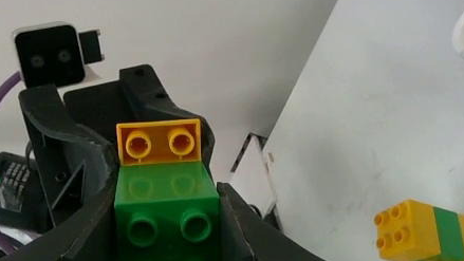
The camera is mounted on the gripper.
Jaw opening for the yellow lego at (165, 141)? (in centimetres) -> ~1.5cm.
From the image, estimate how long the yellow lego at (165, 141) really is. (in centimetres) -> ~3.0cm.
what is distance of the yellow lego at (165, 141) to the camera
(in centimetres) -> ~15.3cm.
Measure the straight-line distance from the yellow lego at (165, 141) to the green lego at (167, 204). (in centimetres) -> ~3.4cm.
